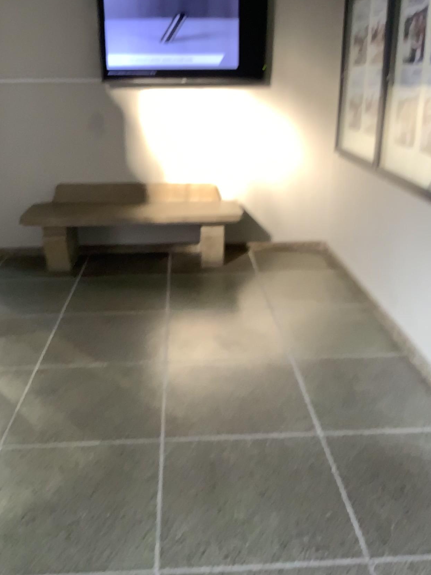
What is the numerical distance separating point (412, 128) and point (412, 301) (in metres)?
0.93

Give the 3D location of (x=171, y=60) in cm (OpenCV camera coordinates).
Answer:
(-34, -173, 427)

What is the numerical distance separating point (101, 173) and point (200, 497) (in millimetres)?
3176

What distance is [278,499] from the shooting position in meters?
2.12

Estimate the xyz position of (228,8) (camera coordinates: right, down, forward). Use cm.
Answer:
(10, -208, 417)

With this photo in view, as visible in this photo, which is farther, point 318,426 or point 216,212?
point 216,212

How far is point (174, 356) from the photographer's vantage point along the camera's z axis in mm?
3157

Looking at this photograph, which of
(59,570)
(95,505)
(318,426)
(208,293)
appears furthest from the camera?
(208,293)

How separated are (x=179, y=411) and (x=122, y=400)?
300 mm

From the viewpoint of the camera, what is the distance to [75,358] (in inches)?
123

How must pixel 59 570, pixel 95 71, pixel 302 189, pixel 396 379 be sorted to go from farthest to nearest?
pixel 302 189, pixel 95 71, pixel 396 379, pixel 59 570

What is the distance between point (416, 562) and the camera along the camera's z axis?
1.85m

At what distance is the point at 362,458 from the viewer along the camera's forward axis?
2336 mm

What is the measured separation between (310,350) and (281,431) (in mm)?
791

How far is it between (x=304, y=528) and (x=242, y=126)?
11.1ft

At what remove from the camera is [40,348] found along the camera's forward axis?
10.6 feet

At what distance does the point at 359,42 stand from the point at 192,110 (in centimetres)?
140

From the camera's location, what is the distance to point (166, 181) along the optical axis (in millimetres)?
4695

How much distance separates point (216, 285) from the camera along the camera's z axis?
13.6 ft

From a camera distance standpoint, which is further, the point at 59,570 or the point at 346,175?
the point at 346,175

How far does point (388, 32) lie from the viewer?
323 cm

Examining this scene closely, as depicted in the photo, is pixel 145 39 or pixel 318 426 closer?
pixel 318 426

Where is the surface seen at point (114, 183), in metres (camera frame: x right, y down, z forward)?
(-0.84, -0.86, 4.67)
